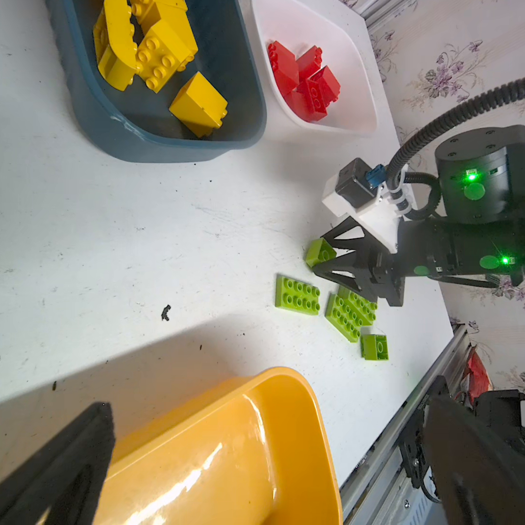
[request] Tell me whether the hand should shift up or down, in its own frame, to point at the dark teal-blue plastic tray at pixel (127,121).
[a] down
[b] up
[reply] b
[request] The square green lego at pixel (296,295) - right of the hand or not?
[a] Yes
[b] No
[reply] a
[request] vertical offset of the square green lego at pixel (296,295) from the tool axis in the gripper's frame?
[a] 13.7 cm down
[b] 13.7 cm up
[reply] a
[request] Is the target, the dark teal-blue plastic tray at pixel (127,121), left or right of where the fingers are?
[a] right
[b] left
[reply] b
